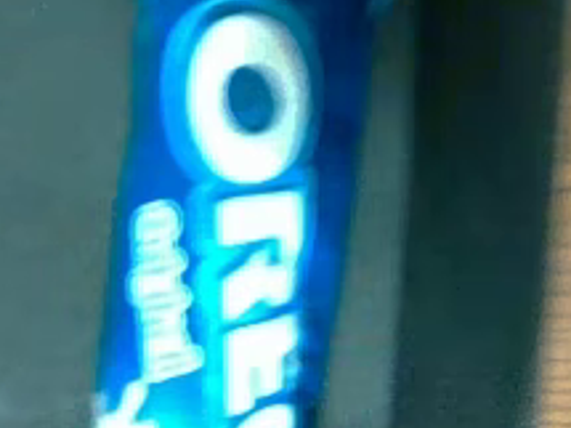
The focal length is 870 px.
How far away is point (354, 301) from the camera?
199 mm

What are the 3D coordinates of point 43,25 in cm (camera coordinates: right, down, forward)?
(-5.3, -4.1, 18.5)

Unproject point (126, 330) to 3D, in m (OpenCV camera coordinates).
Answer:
(-0.030, 0.022, 0.158)

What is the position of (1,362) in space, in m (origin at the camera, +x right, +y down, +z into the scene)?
(-0.065, 0.034, 0.192)

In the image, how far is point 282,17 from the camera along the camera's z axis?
15.3cm

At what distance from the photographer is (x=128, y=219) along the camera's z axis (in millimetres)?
158

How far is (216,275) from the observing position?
155 mm

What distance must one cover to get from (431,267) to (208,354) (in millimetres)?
51

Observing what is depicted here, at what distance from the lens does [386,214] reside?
0.197 m

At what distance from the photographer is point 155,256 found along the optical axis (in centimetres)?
15.5

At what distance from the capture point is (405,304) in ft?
0.645

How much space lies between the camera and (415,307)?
18.9 centimetres

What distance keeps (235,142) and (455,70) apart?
0.046 m

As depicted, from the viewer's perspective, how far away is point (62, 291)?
0.192 m

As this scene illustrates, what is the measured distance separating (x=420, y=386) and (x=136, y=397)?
0.062 m
